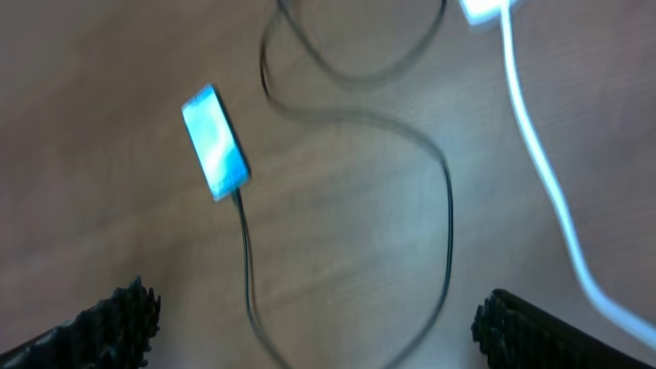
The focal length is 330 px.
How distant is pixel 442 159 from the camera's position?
368 mm

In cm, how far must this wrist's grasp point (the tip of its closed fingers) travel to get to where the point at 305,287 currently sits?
35.2

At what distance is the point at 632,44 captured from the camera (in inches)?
11.90

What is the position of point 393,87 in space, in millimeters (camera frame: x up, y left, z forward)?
(113, -81, 394)

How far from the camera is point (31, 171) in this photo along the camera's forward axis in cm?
73.0

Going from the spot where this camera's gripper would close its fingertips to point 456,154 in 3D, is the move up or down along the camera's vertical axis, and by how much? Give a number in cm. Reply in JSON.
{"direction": "up", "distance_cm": 6.6}

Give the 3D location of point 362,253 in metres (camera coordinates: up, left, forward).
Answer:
(-0.085, -0.045, 0.402)

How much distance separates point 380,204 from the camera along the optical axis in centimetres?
39.5

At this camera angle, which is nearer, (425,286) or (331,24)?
(425,286)

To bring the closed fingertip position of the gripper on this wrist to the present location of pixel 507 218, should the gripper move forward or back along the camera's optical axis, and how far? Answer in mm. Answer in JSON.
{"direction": "forward", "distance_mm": 243}

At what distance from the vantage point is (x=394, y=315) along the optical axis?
382mm

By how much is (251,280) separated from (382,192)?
0.739ft

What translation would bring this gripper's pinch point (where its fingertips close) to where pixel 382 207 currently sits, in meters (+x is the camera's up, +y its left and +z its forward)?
(0.006, -0.068, 0.299)

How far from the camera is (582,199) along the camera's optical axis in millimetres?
312

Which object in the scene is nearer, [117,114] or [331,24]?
[331,24]

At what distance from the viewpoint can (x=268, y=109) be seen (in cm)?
46.9

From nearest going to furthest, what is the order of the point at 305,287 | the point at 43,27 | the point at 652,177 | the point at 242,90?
the point at 652,177 < the point at 305,287 < the point at 242,90 < the point at 43,27

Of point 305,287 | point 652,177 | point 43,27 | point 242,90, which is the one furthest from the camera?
point 43,27

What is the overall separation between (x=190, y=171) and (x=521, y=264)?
0.465 metres

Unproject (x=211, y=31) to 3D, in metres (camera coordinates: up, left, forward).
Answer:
(0.239, 0.178, 0.521)

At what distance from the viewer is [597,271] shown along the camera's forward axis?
0.305 meters

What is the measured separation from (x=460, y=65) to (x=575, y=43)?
4.10 inches

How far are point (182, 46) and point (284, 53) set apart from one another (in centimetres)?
20.2

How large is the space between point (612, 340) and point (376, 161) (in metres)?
0.279

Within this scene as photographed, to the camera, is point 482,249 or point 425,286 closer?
point 482,249

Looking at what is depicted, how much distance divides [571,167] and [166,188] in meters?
0.549

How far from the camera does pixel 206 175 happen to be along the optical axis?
1.648 feet
